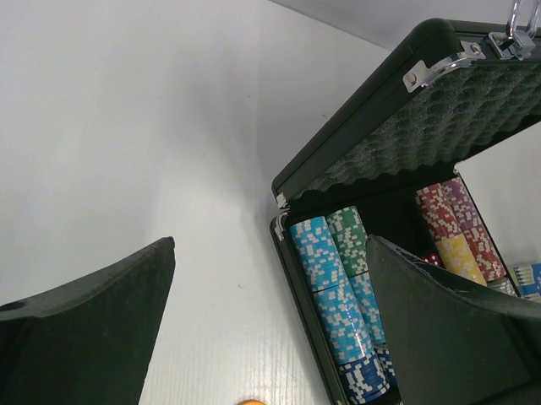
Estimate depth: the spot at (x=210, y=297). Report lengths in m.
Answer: Approximately 0.307 metres.
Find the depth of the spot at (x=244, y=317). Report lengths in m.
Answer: Looks like 0.313 metres.
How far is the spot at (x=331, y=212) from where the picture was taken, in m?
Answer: 0.349 metres.
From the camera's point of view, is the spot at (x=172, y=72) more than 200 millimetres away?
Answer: yes
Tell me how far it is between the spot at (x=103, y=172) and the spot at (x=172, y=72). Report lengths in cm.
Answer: They're about 14.4 centimetres apart.
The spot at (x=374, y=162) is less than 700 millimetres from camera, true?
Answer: yes
